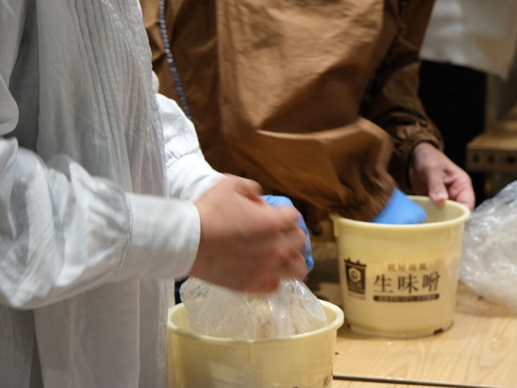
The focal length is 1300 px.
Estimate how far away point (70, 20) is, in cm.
123.9
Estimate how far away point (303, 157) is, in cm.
188.3
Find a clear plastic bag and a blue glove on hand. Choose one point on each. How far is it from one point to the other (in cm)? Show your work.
Clear plastic bag: pixel (252, 311), depth ≈ 138.2 cm
Blue glove on hand: pixel (302, 225), depth ≈ 146.9 cm
Offset across the image ≈ 11.0 cm
Depth offset = 146.9 - 138.2 = 8.7 cm
Distance = sqrt(offset across the image^2 + depth offset^2) = sqrt(11.0^2 + 8.7^2) = 14.0 cm
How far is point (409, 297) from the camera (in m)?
1.893
